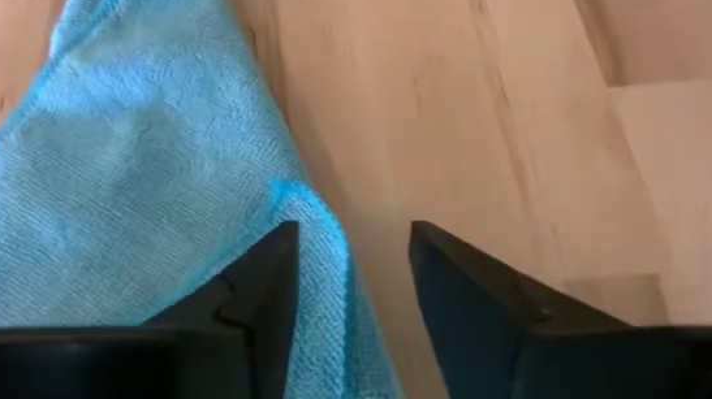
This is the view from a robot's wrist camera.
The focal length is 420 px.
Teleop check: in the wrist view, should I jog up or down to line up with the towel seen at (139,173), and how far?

In tool coordinates, the vertical delta from the gripper's pointing axis to the towel is 2 mm up.

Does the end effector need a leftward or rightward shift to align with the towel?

To center on the towel, the arm must translate left.

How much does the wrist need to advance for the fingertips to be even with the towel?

In the gripper's forward direction, the gap from the tips to the towel measures 46 mm.

